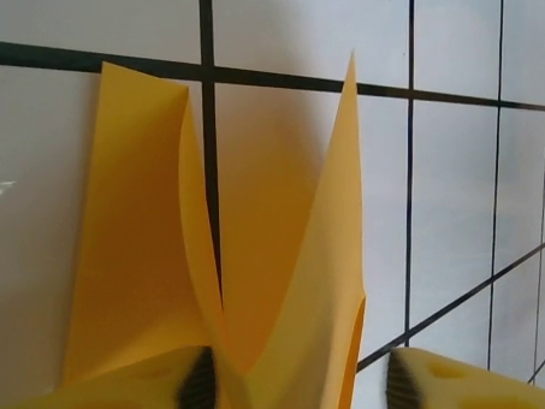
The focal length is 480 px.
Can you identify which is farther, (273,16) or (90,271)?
(273,16)

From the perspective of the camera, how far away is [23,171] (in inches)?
3.46

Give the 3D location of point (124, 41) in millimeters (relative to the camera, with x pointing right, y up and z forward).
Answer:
(-31, 34, 99)

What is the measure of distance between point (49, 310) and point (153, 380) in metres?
0.030

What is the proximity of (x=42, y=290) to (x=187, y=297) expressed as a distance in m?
0.034

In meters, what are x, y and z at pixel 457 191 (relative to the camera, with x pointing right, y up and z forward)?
(0.089, 0.006, 0.224)

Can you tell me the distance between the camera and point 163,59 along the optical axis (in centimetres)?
10.6

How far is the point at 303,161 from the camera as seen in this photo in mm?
143

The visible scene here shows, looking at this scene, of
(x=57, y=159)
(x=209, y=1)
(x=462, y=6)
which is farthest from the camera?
(x=462, y=6)

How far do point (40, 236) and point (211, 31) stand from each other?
0.060 metres

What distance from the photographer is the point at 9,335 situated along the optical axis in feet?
0.292

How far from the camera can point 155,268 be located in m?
0.109

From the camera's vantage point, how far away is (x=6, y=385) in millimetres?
89

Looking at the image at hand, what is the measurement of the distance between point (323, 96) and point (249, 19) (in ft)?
0.115

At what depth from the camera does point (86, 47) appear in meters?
0.094

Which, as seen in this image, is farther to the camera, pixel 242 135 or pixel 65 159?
pixel 242 135

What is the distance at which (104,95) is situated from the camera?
97 millimetres

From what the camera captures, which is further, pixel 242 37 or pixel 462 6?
pixel 462 6

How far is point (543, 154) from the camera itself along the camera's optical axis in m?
0.323

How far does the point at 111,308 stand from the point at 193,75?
0.182ft

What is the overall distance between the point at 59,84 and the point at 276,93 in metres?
0.059

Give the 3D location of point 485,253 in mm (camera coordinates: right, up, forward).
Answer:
(118, -27, 257)

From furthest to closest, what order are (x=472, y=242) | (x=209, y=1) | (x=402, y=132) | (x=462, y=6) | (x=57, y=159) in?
(x=472, y=242) > (x=462, y=6) > (x=402, y=132) > (x=209, y=1) > (x=57, y=159)
